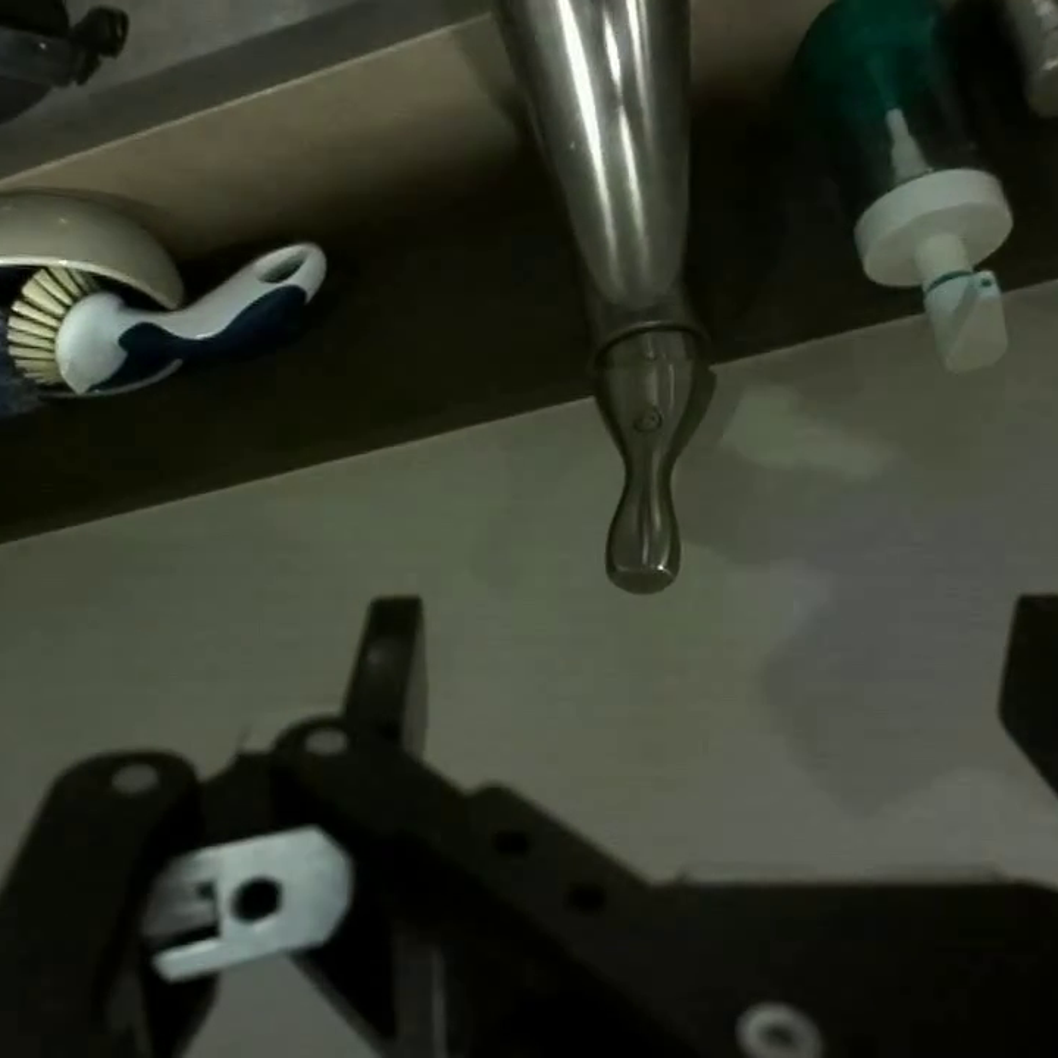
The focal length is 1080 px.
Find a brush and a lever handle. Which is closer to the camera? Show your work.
Brush: at (96, 347), depth ≈ 52.6 cm
Lever handle: at (651, 372), depth ≈ 41.6 cm
Comparison: 41.6 < 52.6
Closer to the camera: lever handle
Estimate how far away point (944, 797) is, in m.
0.459
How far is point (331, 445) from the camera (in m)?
0.577
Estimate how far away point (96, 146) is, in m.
0.486
